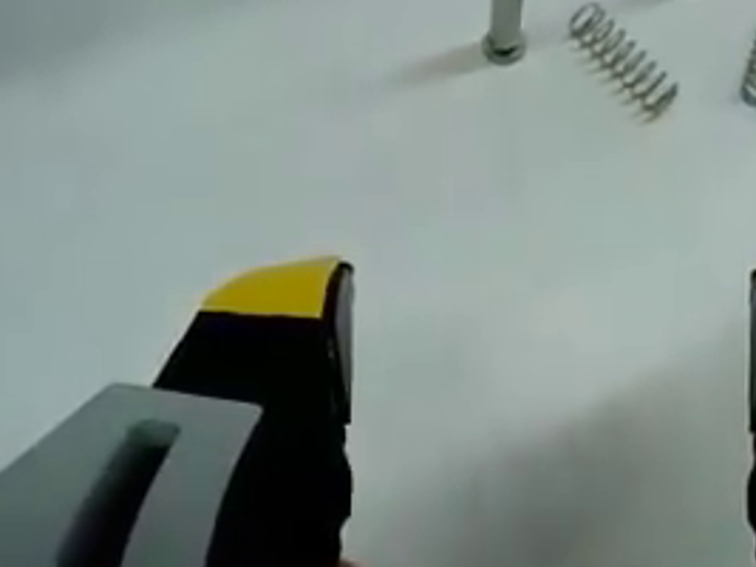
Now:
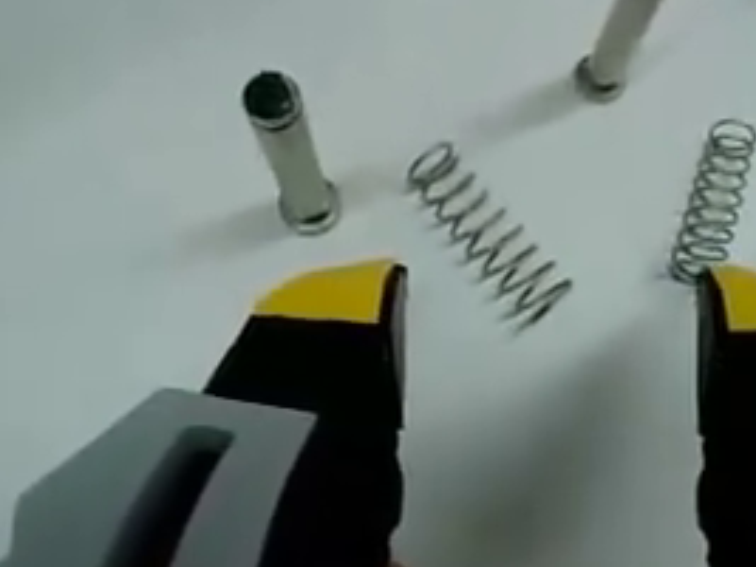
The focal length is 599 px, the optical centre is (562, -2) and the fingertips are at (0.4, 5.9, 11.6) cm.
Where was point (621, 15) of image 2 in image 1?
out of view
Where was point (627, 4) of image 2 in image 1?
out of view
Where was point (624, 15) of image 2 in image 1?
out of view
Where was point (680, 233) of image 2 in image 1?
[746, 74]
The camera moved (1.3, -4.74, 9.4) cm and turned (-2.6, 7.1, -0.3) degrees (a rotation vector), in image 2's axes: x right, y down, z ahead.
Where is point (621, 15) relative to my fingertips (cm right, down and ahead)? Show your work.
Match in image 1: out of view, so can't triangulate
Estimated depth ≈ 16.2 cm
Right of the camera = (x - centre x) · depth / focal length = (621 - 562) · 16.2 / 599 = 1.6 cm
Down from the camera = (y - centre y) · depth / focal length = (15 - (-2)) · 16.2 / 599 = 0.5 cm
From the fingertips = (right, down, depth) - fingertips = (1.6, 0.5, 16.2) - (0.4, 5.9, 11.6) = (1.2, -5.4, 4.6) cm
Is that point where the fingertips would close? no
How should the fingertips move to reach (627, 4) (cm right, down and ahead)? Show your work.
Match in image 1: out of view, so can't triangulate
Estimated depth ≈ 15.9 cm
Right of the camera = (x - centre x) · depth / focal length = (627 - 562) · 15.9 / 599 = 1.7 cm
Down from the camera = (y - centre y) · depth / focal length = (4 - (-2)) · 15.9 / 599 = 0.2 cm
From the fingertips = (right, down, depth) - fingertips = (1.7, 0.2, 15.9) - (0.4, 5.9, 11.6) = (1.3, -5.7, 4.3) cm
Is that point where the fingertips would close? no
